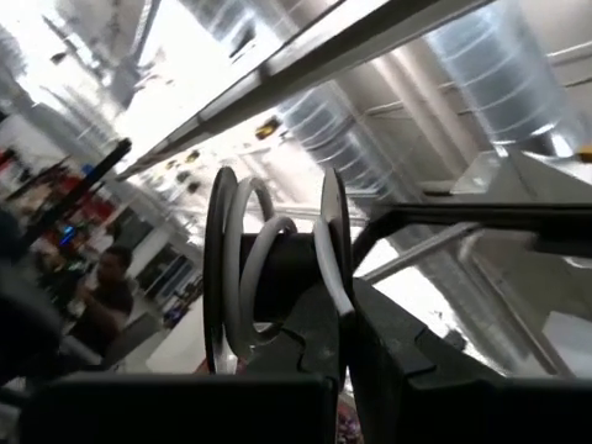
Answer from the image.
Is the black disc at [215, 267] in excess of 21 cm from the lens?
Nope

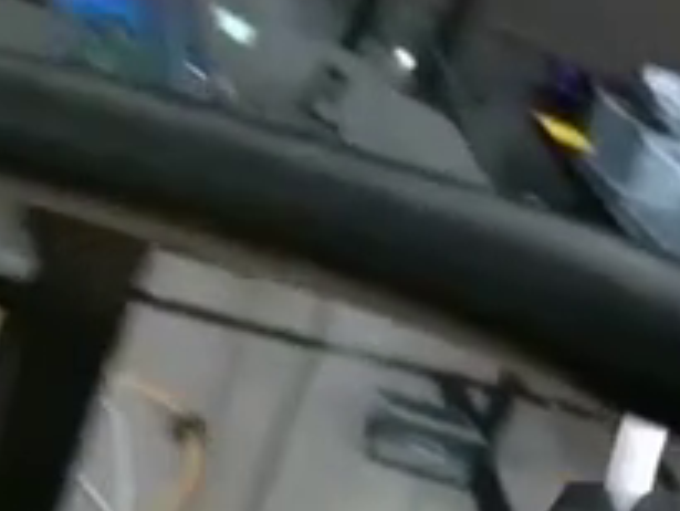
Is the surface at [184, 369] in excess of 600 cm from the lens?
Nope

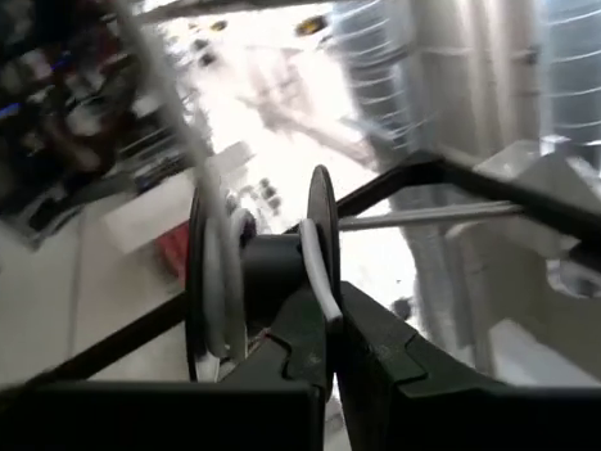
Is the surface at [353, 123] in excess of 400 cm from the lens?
Nope

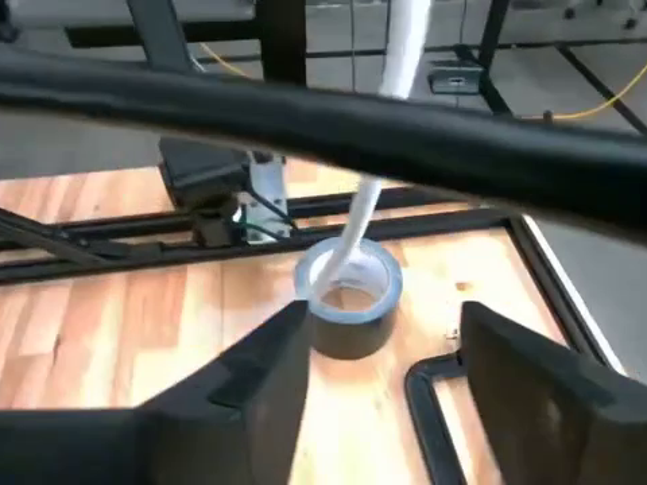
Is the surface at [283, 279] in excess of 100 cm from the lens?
Nope

